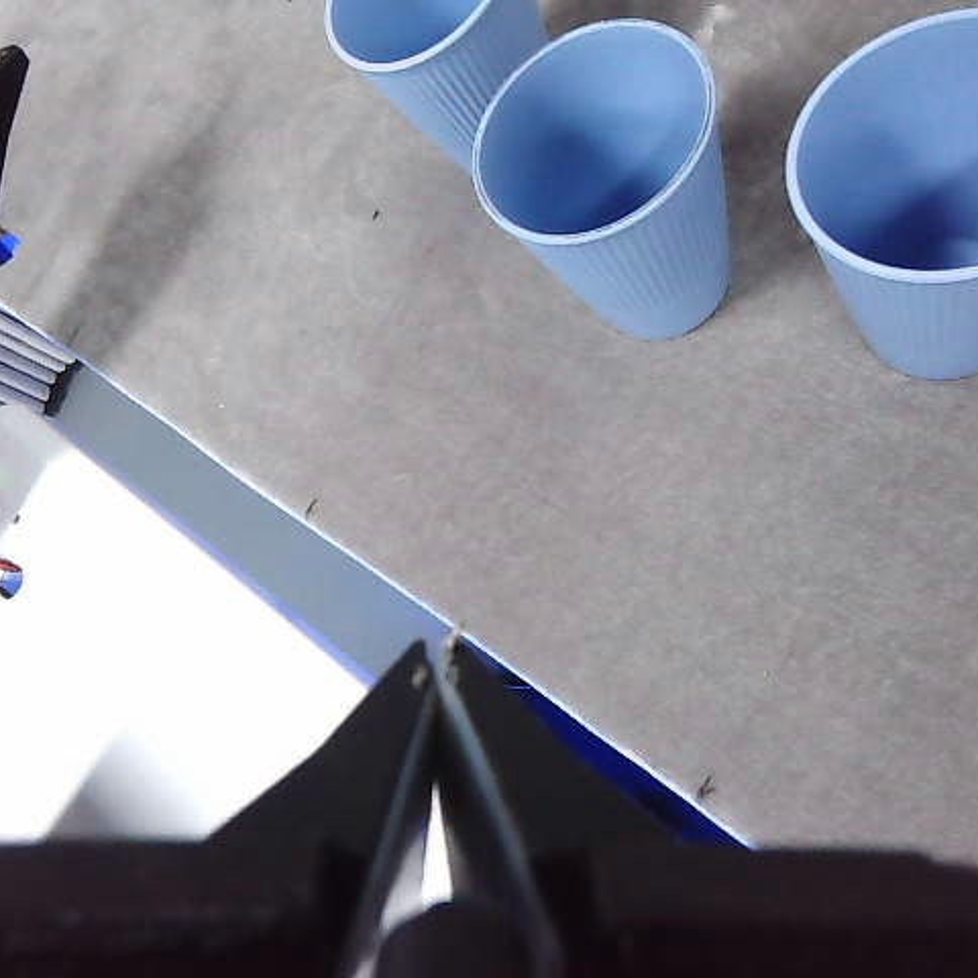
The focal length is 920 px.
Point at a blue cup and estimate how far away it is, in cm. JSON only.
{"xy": [595, 168], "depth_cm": 37.2}
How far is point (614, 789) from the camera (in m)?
0.090
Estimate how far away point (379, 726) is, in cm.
10.1
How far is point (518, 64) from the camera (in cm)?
37.5
